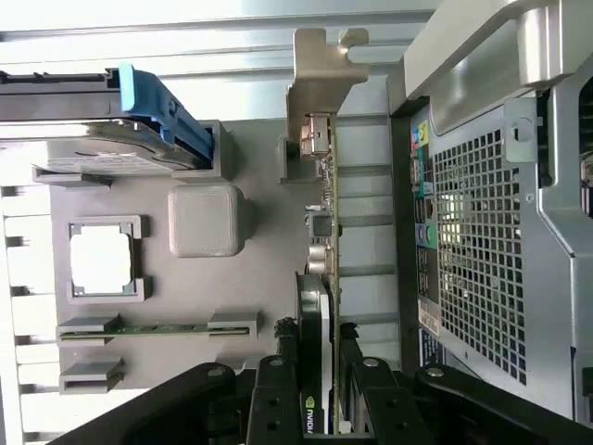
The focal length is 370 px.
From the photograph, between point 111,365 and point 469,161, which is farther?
point 111,365

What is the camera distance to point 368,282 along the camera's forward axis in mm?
293

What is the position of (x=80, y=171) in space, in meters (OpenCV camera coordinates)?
(-0.141, -0.036, 0.237)

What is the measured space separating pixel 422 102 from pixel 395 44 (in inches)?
3.06

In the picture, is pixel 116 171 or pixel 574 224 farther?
pixel 116 171

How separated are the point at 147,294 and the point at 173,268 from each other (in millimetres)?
27

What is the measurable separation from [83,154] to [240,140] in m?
0.127

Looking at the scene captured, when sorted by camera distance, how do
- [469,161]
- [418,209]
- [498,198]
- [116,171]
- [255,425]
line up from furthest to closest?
1. [418,209]
2. [116,171]
3. [469,161]
4. [498,198]
5. [255,425]

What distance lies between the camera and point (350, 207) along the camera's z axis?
0.291 m

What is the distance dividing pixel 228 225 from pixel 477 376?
15.7 centimetres

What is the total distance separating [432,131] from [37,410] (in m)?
0.370

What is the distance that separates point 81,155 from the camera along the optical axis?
174 mm

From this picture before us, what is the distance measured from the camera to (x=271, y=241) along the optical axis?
28.5 centimetres

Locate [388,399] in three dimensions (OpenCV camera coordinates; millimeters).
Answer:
(22, 41, 87)

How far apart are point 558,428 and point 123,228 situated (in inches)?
10.54

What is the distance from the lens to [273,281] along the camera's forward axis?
28.6 centimetres

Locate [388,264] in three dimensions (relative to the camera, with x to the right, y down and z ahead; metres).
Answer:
(0.075, 0.030, 0.292)

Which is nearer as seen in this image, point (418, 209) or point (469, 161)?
point (469, 161)

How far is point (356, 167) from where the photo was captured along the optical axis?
290mm

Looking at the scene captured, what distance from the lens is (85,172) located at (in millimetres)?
243

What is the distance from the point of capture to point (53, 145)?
0.492 feet

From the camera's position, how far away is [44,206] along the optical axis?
0.933 feet

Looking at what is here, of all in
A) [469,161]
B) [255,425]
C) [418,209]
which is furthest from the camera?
[418,209]
